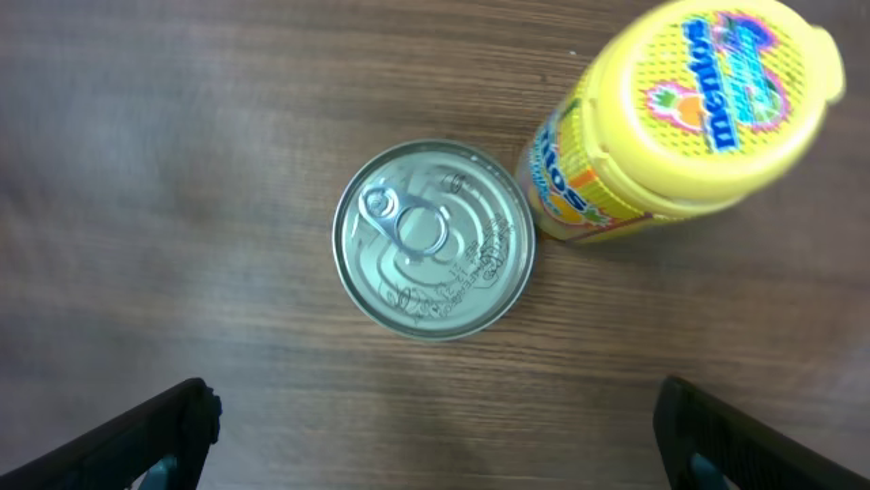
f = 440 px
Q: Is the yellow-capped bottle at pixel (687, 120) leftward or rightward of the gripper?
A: Right.
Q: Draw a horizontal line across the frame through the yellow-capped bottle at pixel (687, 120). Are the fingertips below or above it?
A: Below.
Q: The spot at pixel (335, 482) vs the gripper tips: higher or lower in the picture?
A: Lower.
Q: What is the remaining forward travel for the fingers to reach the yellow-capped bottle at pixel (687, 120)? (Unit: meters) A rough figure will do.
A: Around 0.04 m.
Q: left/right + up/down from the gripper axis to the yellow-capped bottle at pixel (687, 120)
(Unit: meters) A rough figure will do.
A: 0.06 m right and 0.05 m up.
